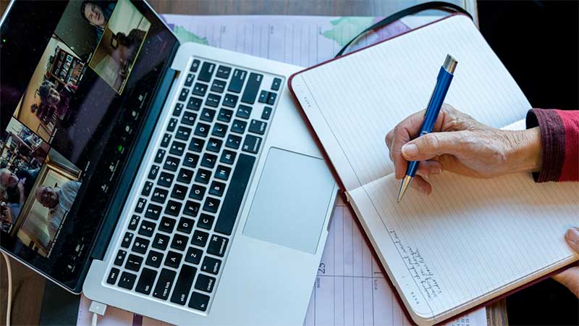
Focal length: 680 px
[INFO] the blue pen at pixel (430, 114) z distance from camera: 676 mm
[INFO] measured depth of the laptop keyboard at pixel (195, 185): 723 mm
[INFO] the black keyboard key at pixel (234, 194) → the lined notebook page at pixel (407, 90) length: 221 mm
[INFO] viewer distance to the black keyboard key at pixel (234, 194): 720 mm
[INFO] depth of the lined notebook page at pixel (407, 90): 750 mm
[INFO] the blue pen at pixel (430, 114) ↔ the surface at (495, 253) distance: 151 mm
